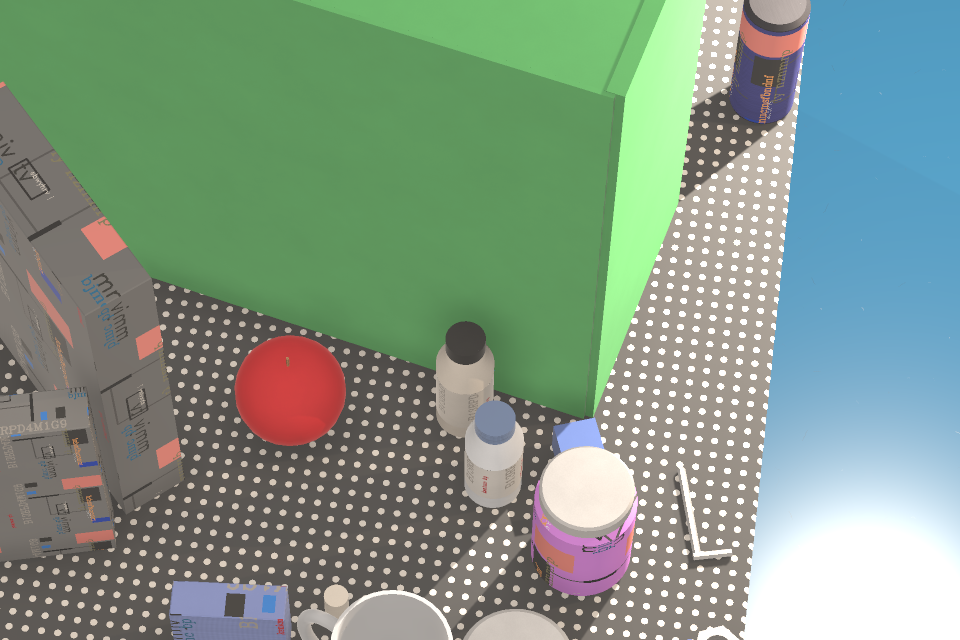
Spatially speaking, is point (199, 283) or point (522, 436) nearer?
point (522, 436)

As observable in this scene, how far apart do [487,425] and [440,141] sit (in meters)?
0.241

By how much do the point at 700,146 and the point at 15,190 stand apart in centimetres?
62.9

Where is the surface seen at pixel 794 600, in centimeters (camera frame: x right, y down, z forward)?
(31.1, 27.7, 274.4)

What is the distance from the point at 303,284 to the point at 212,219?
3.49 inches

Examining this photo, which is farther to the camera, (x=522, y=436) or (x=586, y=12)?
(x=522, y=436)

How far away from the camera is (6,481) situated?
1.966m

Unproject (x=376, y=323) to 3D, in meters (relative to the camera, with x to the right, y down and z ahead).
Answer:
(-0.080, 0.003, 2.133)

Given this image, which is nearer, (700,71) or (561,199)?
(561,199)

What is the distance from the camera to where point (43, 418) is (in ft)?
6.296

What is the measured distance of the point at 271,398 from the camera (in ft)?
6.779

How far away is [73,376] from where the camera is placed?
1988 millimetres

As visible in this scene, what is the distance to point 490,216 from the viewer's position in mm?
1947

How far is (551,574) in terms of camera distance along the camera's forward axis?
2.044 meters

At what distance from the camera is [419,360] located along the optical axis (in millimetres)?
2157

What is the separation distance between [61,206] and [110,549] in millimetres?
314

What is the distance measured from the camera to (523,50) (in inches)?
70.67

